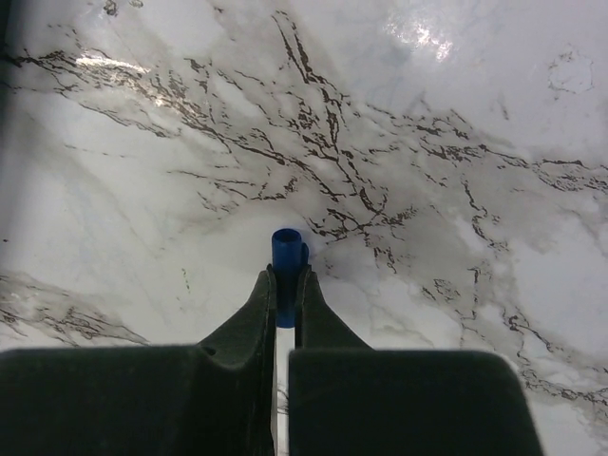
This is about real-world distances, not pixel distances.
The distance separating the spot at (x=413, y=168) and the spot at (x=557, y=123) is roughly 45 millimetres.
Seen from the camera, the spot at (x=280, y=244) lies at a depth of 134 millimetres.
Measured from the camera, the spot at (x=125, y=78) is 116 millimetres away.
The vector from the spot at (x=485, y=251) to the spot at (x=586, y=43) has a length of 72 millimetres.
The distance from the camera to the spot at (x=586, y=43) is 103 millimetres.
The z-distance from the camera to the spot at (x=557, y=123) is 115 millimetres.
